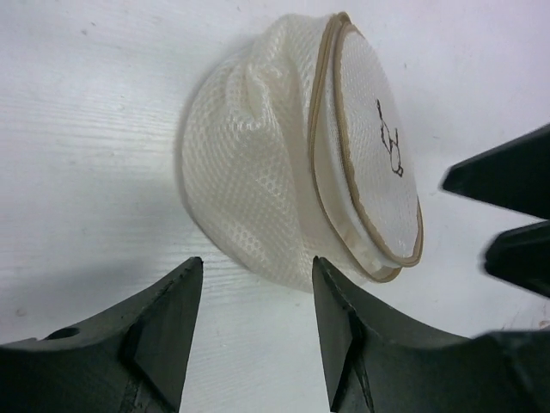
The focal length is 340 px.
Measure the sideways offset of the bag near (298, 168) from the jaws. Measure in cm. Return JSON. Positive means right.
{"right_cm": 1.8}
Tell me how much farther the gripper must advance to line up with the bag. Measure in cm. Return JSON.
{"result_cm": 5.6}
